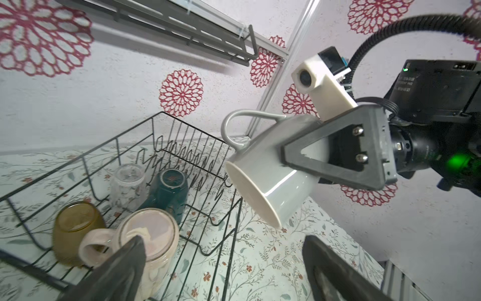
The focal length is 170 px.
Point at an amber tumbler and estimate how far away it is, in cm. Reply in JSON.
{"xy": [79, 217], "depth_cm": 24.9}
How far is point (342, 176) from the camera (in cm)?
12.4
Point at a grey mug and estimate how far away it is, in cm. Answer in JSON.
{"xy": [274, 187], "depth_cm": 12.3}
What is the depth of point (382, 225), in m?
0.59
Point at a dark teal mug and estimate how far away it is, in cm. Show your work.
Position in the image: (169, 187)
Endpoints: (150, 187), (186, 200)
Span in the image = sqrt((186 - 150)**2 + (200 - 187)**2) = 38 px
Physical span ~ 6.8 cm
Depth = focal length * physical span / span in the image = 170 * 6.8 / 38 = 30.4 cm
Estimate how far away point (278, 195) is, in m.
0.12
